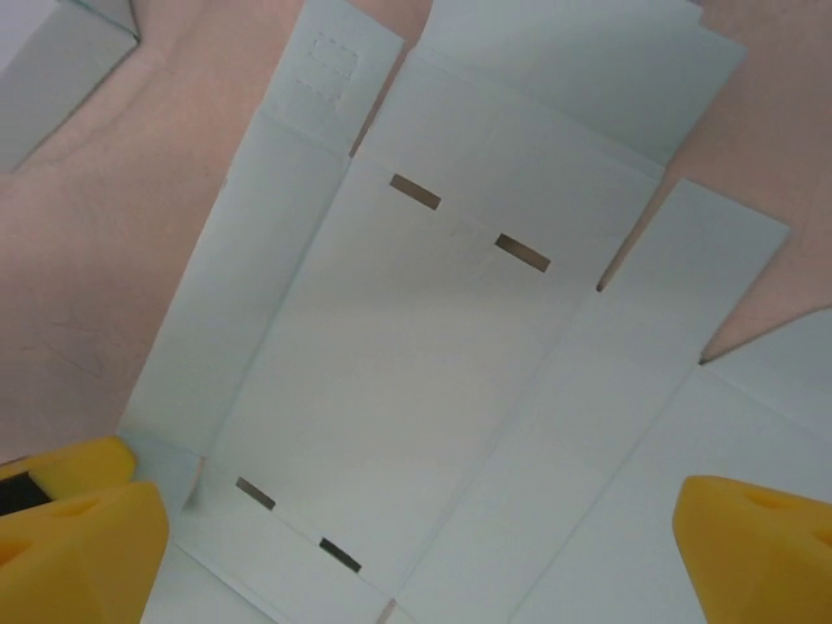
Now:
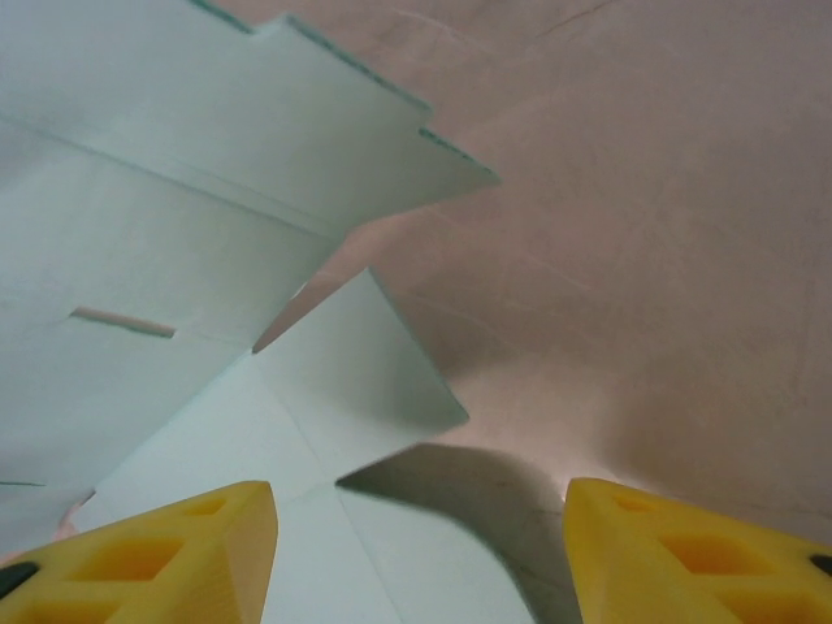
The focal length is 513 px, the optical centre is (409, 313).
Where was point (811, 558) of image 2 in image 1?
on the gripper
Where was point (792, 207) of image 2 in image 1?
[807, 151]
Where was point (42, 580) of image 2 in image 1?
on the gripper
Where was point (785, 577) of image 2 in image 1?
on the gripper
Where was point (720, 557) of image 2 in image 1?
on the gripper
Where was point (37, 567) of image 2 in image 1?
on the gripper
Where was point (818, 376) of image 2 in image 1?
[813, 242]
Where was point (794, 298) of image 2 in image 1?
[804, 200]
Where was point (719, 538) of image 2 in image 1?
on the gripper
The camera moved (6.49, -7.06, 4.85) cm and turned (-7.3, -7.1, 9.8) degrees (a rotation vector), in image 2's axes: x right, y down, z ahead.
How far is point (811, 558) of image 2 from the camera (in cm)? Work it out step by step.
In image 1: it moves with the camera, so can't triangulate
Estimated depth ≈ 6.2 cm
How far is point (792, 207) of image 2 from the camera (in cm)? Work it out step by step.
In image 1: (807, 151)
Lens distortion: small
Without the rotation = (807, 151) rotated by (7.3, 7.1, -9.8) degrees = (904, -34)
Parallax in y = -34 − 207 = -241 px
Pixels from centre = -34 − 313 = -347 px
Depth = (focal length × move down − pixels from centre × move ahead) ÷ parallax = (513 × (-7.06) − (-347) × 4.85) ÷ (-241) = (-3621.78 − (-1682.95)) ÷ (-241) = -1938.83 ÷ (-241) = 8.0 cm
